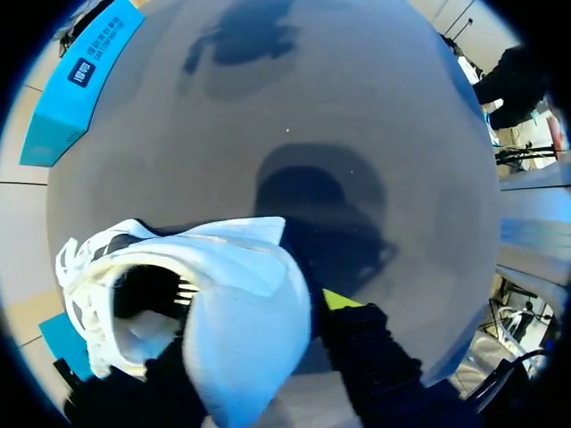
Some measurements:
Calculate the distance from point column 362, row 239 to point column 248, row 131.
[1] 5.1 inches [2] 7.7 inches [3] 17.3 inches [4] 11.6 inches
1

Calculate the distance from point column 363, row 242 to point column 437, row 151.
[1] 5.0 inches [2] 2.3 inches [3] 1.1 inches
1

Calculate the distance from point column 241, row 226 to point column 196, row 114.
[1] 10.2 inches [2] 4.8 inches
2

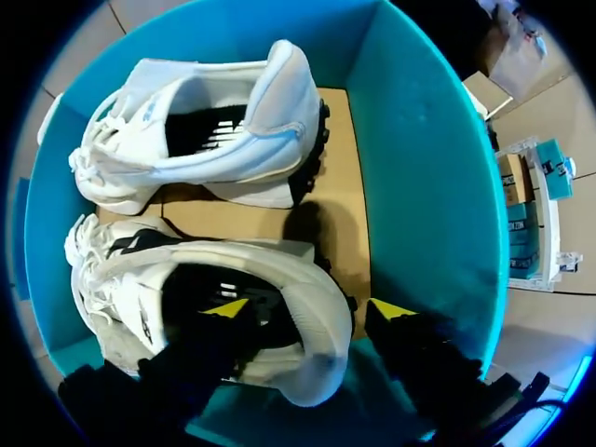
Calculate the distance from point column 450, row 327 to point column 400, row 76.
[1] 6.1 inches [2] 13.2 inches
1

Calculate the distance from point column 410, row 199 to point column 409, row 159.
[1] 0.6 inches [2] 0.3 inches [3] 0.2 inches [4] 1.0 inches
4

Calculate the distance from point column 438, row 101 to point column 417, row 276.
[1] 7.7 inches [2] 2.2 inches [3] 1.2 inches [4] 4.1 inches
4

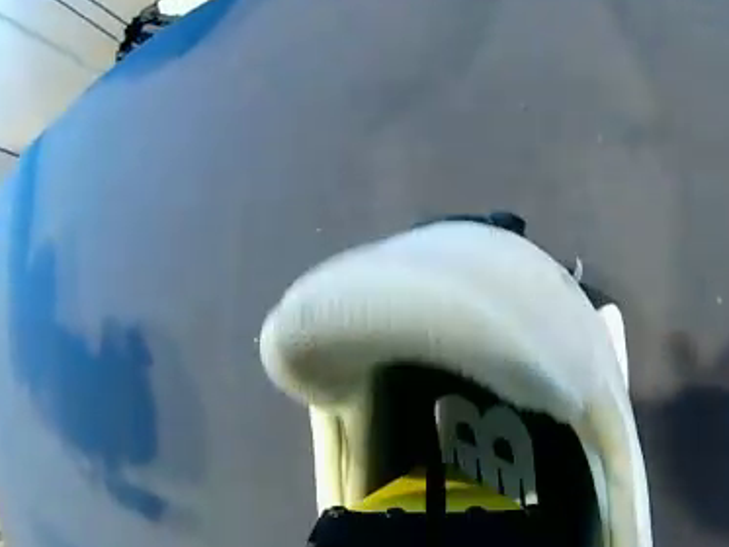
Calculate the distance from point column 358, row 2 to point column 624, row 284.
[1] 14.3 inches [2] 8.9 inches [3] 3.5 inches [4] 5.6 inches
2

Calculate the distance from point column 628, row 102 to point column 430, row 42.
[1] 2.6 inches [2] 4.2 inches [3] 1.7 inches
2

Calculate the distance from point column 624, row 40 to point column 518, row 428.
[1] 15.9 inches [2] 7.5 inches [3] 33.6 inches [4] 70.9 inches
2

